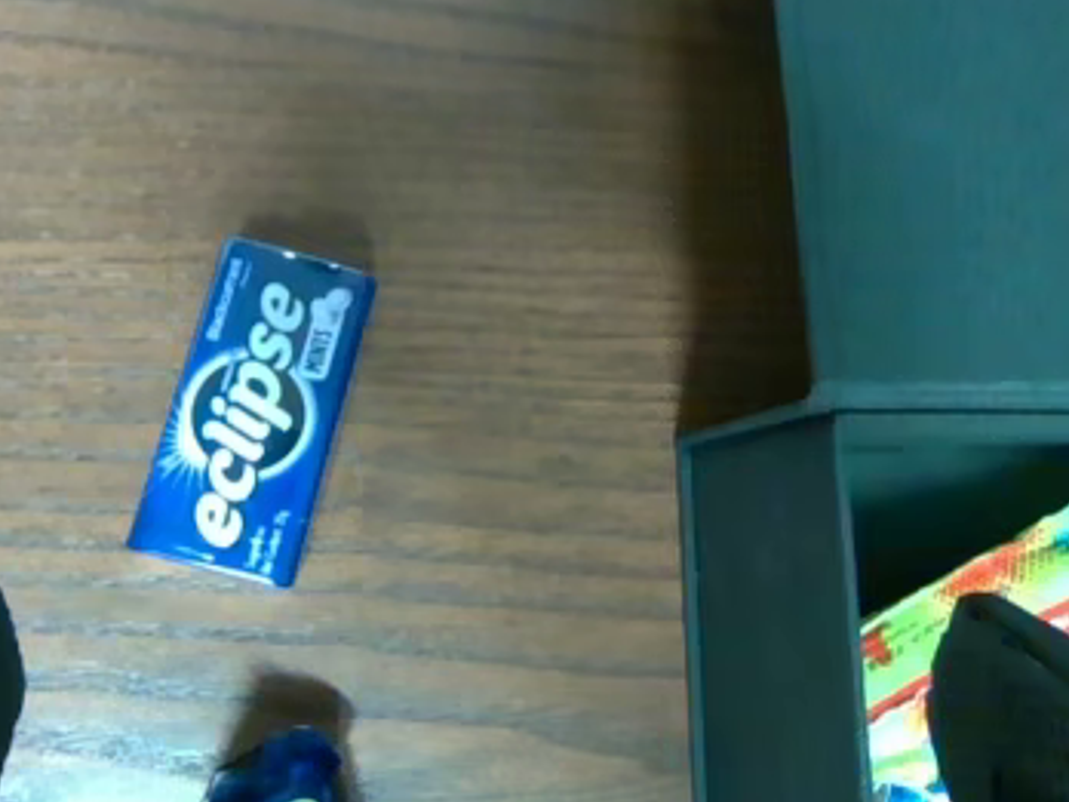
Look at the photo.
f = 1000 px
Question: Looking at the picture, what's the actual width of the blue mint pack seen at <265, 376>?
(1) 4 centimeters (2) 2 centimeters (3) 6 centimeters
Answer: 1

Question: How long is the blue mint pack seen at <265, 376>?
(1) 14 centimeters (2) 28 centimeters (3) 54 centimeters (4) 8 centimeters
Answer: 4

